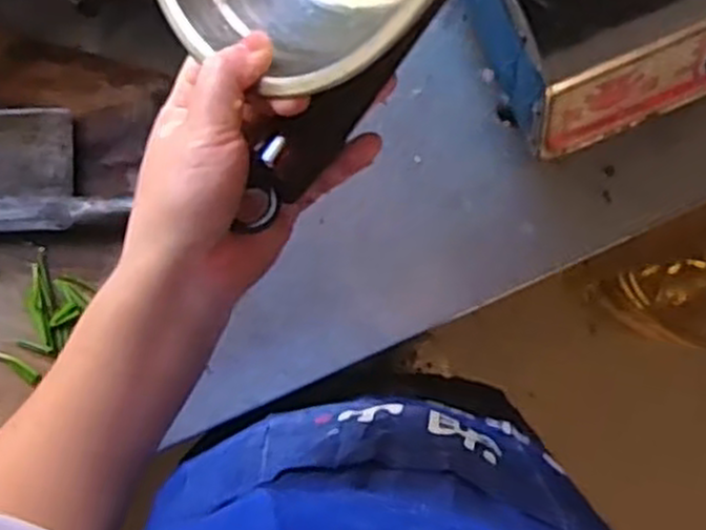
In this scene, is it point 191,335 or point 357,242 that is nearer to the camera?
point 191,335

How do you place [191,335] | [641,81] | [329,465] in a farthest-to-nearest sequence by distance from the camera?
[641,81] > [329,465] > [191,335]

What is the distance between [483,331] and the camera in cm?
141.5

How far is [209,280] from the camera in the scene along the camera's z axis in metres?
0.353

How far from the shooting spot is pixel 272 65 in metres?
0.361

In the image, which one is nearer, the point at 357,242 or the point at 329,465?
the point at 329,465

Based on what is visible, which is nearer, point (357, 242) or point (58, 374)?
point (58, 374)

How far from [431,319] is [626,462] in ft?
3.281

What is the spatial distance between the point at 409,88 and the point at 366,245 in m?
0.120

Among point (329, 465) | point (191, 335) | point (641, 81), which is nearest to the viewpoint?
point (191, 335)

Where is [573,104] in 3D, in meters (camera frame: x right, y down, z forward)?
(0.137, -0.102, 0.589)

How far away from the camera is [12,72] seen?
60.9 centimetres

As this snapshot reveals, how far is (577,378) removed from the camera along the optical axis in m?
1.482

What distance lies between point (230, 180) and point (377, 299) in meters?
0.314

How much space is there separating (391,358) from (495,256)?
69.9cm

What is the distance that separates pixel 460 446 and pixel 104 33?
0.458m

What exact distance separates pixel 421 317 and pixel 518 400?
0.839 m

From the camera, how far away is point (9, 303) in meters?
0.613

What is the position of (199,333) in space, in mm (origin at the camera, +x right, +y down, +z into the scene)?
(-71, 32, 364)

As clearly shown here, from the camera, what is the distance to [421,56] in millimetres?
645

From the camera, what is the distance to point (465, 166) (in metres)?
0.664

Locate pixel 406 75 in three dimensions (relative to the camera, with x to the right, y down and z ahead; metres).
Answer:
(0.033, -0.139, 0.644)

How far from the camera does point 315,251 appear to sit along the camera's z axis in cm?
63.7
